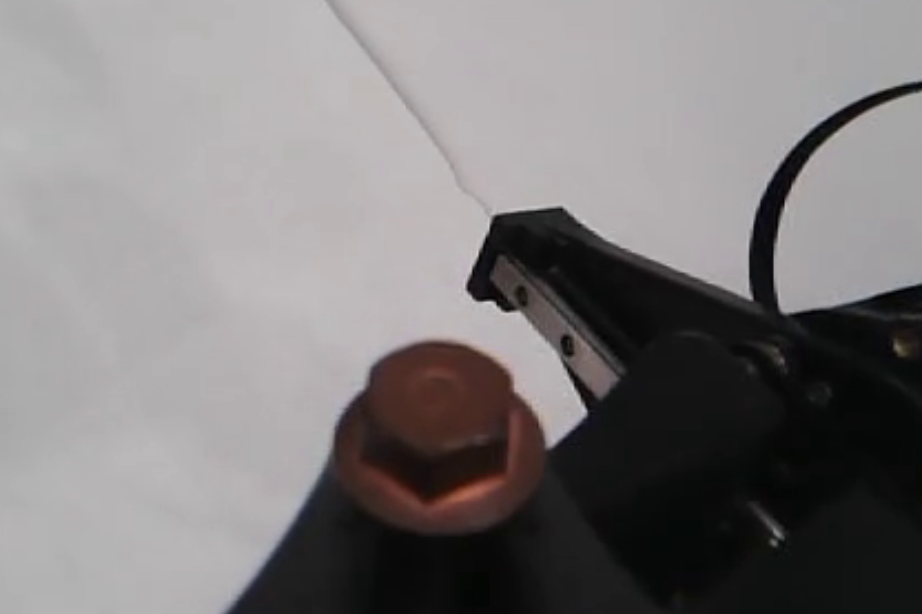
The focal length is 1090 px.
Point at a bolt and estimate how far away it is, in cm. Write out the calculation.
Position in the image: (439, 435)
Edge pixels: (392, 524), (497, 362)
Apparent size = sqrt((497 - 392)^2 + (524 - 362)^2) = 193 px
Physical size: about 1.7 cm
Distance = focal length * physical size / apparent size = 1090 * 1.7 / 193 = 9.6 cm
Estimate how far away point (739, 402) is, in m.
0.164
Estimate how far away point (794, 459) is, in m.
0.170
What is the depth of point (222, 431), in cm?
49.4
